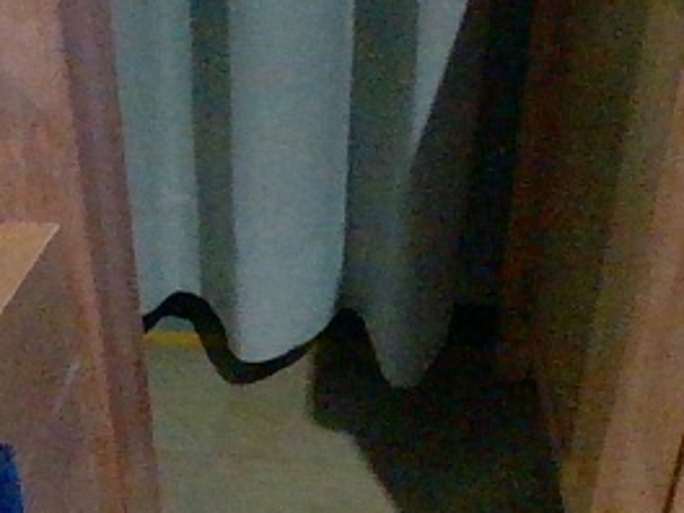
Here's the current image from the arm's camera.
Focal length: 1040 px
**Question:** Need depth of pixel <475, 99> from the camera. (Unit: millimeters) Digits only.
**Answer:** 793

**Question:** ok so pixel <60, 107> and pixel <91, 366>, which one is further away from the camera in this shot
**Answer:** pixel <91, 366>

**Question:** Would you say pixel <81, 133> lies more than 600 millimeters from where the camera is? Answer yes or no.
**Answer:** No

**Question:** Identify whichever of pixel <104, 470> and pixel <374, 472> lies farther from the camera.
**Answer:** pixel <374, 472>

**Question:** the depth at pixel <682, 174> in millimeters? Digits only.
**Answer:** 412

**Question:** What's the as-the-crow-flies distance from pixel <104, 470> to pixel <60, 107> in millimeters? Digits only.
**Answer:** 165

